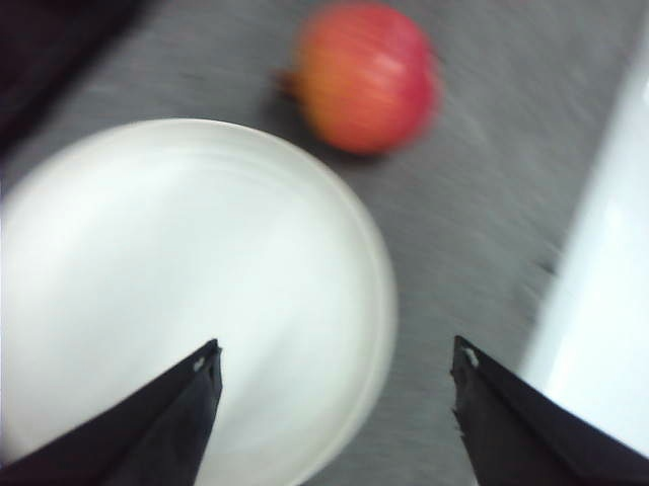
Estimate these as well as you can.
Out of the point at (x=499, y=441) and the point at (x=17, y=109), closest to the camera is the point at (x=499, y=441).
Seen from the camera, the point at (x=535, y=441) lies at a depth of 8.2 cm.
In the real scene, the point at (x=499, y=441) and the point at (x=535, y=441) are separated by 1.6 cm, point to point.
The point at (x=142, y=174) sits 26.5 cm from the camera.
